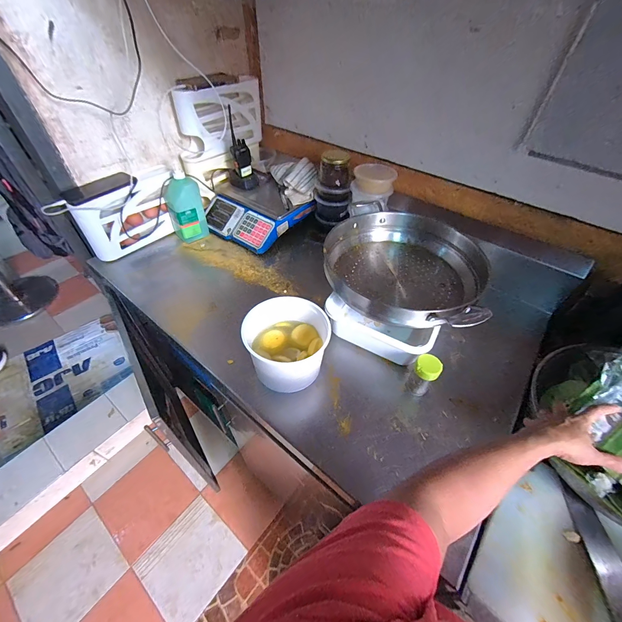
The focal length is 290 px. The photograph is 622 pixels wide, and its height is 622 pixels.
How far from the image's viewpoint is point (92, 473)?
3.870 ft

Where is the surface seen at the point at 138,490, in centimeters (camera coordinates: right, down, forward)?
(-66.7, 69.6, 114.3)

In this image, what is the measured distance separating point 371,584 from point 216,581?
118.5cm

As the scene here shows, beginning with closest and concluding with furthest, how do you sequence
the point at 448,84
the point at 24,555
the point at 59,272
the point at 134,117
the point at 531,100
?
the point at 531,100 < the point at 448,84 < the point at 134,117 < the point at 24,555 < the point at 59,272

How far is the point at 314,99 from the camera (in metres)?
0.856

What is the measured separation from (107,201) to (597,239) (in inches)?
45.35

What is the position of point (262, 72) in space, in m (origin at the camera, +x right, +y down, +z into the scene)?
(-0.152, -0.745, 0.919)

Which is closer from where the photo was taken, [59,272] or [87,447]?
[87,447]

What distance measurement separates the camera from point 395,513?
0.818 ft

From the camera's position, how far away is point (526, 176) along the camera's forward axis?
67.6cm

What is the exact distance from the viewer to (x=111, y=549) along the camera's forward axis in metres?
1.043

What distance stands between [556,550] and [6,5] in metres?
1.306

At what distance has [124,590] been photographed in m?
0.987

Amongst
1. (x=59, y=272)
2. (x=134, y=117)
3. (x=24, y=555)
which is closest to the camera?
(x=134, y=117)

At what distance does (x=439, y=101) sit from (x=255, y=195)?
22.42 inches

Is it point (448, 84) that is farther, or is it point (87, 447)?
point (87, 447)

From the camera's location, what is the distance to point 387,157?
0.837 metres

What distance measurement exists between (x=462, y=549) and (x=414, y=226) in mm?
658

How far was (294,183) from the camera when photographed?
2.983 feet

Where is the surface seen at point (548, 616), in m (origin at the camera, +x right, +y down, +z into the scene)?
(0.323, 0.415, 0.401)

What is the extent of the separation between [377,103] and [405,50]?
0.418 ft

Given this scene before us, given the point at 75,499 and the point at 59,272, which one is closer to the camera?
the point at 75,499

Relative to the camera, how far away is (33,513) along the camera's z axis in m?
1.033
